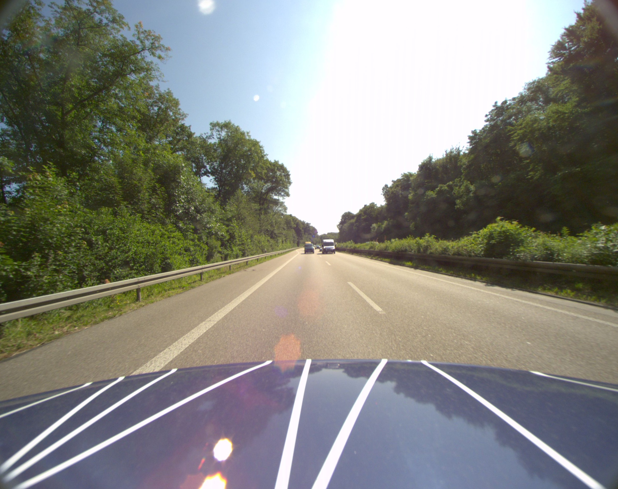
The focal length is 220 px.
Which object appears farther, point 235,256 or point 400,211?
point 400,211

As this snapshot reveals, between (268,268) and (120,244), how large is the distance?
9.19 meters

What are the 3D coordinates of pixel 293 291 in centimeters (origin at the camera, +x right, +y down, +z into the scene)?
(-58, 172, 812)

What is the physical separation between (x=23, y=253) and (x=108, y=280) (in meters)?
2.26

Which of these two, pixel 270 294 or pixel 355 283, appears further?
pixel 355 283

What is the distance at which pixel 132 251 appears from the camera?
8814 millimetres

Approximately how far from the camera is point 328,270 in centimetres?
1387

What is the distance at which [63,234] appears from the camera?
669cm

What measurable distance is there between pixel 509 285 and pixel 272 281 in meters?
8.98

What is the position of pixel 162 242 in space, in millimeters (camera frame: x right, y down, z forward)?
(-7265, -106, 11115)

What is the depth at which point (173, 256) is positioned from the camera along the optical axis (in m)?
11.7

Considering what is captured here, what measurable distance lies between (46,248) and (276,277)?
8023 millimetres

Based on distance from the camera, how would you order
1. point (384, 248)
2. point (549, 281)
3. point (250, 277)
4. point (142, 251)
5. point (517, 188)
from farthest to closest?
point (517, 188)
point (384, 248)
point (250, 277)
point (142, 251)
point (549, 281)

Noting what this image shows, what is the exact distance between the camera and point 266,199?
5789 centimetres

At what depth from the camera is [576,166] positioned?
18.1 m

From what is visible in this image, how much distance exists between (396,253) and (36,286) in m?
18.1

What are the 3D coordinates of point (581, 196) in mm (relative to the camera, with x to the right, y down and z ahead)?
(24524, -4287, 20279)

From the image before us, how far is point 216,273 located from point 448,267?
13.5 metres

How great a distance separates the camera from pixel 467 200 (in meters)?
28.9

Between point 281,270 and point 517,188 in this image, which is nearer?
point 281,270

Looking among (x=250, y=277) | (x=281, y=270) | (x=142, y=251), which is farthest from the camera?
(x=281, y=270)

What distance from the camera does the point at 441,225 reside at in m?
37.6

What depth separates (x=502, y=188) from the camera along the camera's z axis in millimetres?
25251
